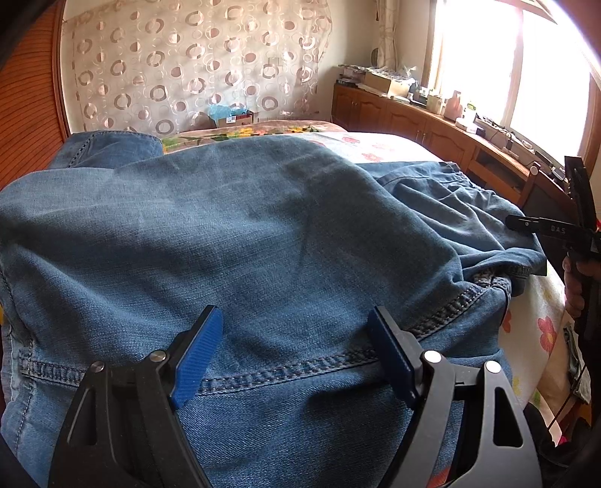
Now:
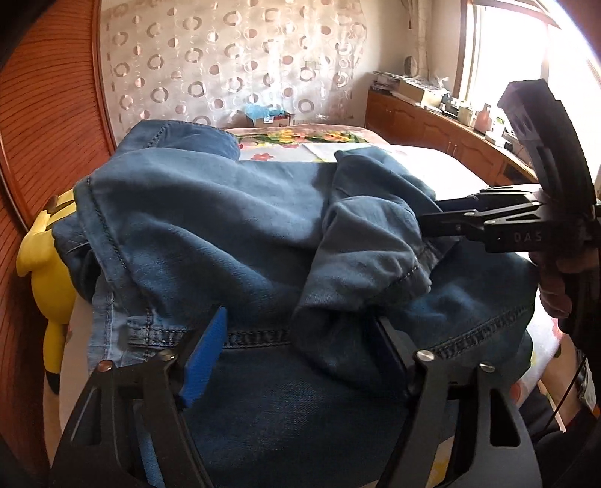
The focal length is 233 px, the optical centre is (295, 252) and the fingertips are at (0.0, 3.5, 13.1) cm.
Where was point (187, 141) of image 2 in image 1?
[103, 152]
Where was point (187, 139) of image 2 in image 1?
[104, 149]
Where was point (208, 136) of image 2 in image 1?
[124, 144]
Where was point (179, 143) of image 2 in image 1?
[94, 156]
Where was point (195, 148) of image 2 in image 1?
[105, 159]
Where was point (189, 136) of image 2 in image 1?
[107, 146]
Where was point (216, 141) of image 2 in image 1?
[132, 148]
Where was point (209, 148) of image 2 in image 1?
[121, 157]
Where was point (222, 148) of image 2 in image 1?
[136, 155]
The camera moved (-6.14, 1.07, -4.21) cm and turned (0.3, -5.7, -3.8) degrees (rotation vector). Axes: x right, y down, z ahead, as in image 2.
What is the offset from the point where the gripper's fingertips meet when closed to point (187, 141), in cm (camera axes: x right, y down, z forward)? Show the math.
Same point in image 1: (103, 152)
Lens distortion: too large to triangulate
Depth by eye ≈ 25.1 cm
Right of the camera ≈ -13.8 cm
Down from the camera ≈ -14.3 cm
Offset = (right, down, depth) − fingertips = (-13.8, -14.3, 25.1) − (0.0, 3.5, 13.1) = (-13.8, -17.8, 12.0) cm
If I closed now, would that point be between the fingertips? no
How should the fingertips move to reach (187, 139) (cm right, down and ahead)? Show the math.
Same point in image 1: (104, 149)
Lens distortion: too large to triangulate
Depth by eye ≈ 25.5 cm
Right of the camera ≈ -14.1 cm
Down from the camera ≈ -14.9 cm
Offset = (right, down, depth) − fingertips = (-14.1, -14.9, 25.5) − (0.0, 3.5, 13.1) = (-14.1, -18.4, 12.4) cm
If I closed now, would that point be between the fingertips? no
